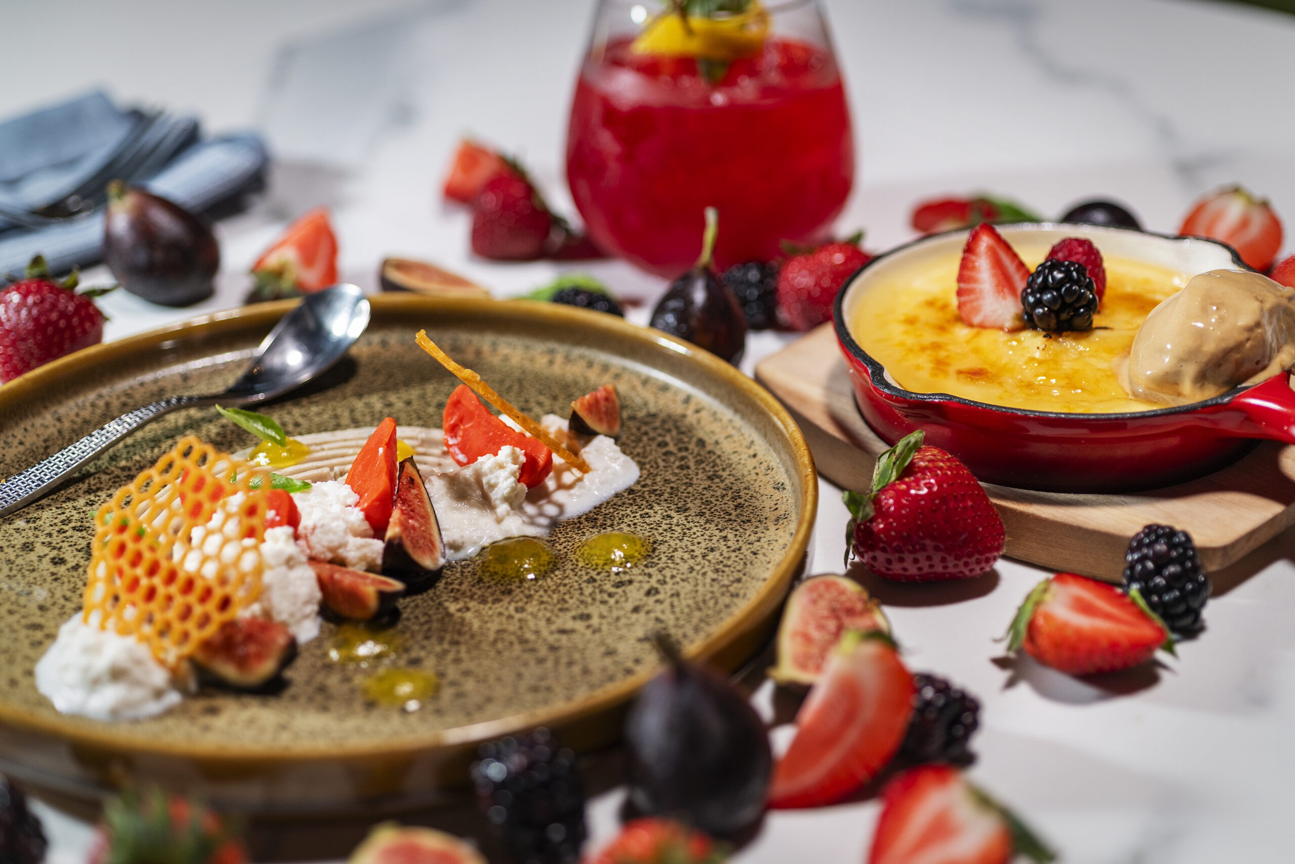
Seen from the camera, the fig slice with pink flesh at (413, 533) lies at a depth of 0.482 metres.
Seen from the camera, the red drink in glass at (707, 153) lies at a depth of 0.654 metres.
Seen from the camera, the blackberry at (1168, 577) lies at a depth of 0.468 metres.
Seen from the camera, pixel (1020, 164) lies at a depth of 0.817 metres.
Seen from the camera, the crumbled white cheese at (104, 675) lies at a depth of 0.429 metres.
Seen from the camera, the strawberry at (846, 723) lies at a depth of 0.421 metres.
